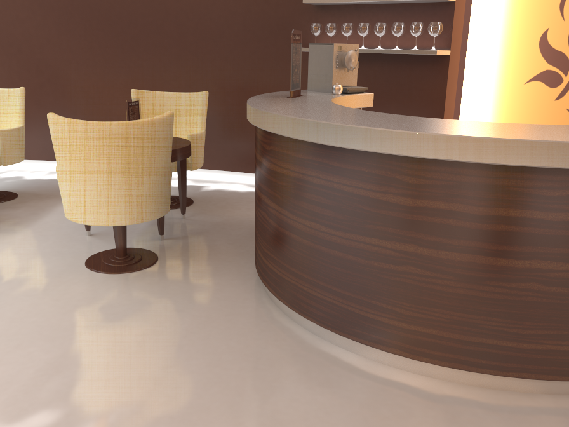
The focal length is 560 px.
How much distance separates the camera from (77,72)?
6.23m

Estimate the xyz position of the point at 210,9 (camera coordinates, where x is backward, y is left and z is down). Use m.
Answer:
(-5.77, 0.75, -2.08)

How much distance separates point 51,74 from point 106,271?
140 inches

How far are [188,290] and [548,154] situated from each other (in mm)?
2137

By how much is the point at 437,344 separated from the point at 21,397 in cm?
176

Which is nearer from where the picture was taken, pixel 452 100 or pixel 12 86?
pixel 452 100

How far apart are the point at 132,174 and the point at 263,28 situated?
114 inches

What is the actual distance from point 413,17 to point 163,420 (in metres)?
4.02

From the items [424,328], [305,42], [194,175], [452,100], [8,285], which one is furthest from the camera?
[194,175]

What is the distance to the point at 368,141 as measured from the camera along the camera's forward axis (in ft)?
7.61

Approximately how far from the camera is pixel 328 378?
98.3 inches

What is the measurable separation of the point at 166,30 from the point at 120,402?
4.57 metres

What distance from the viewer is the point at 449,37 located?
4740 millimetres

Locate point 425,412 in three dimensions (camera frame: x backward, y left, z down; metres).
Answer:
(-2.27, -0.57, 0.81)

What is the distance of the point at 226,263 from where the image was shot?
12.5 feet

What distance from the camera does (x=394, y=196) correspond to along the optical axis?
2.36 metres

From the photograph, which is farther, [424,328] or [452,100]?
[452,100]

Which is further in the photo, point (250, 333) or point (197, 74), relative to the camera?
point (197, 74)

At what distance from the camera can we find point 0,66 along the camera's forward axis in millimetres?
6283

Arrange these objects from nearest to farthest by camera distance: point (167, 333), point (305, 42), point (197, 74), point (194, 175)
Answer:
point (167, 333)
point (305, 42)
point (197, 74)
point (194, 175)

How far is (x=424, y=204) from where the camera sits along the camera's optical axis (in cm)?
230

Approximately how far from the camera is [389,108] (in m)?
5.22

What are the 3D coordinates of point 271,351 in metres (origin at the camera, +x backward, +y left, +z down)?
(-2.71, 0.06, 0.67)
